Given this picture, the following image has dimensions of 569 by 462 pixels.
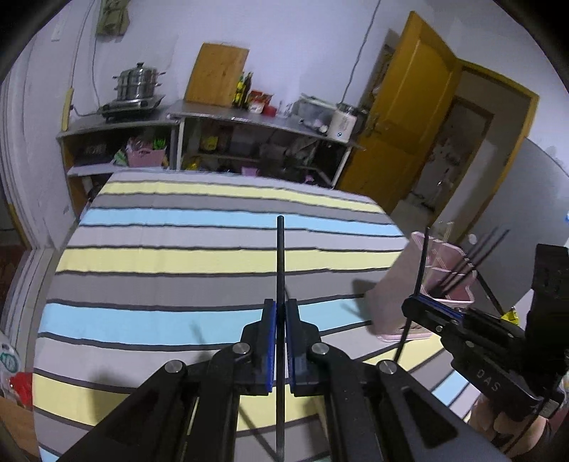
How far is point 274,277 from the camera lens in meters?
0.322

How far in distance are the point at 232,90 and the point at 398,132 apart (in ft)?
4.062

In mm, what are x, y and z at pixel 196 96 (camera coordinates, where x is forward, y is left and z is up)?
(1069, 540, 973)

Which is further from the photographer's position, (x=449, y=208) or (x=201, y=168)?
(x=449, y=208)

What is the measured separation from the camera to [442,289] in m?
0.254

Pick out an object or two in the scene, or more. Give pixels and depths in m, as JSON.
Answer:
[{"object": "striped cloth", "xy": [199, 270], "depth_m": 0.289}, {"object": "yellow wooden door", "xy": [402, 117], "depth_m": 1.231}]

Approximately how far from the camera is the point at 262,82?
1165 millimetres

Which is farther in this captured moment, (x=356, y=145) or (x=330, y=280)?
(x=356, y=145)

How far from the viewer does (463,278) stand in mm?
228

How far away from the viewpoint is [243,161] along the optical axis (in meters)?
1.420

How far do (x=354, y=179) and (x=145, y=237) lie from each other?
5.141ft

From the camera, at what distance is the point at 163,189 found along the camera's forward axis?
0.397 meters

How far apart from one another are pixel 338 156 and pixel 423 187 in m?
2.675

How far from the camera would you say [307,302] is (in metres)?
0.303

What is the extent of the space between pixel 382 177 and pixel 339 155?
0.516 metres

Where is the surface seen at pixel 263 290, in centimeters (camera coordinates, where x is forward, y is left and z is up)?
(29.8, 2.5, -5.9)

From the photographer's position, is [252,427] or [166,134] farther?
[166,134]

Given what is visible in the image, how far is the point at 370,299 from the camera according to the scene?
33.5 centimetres
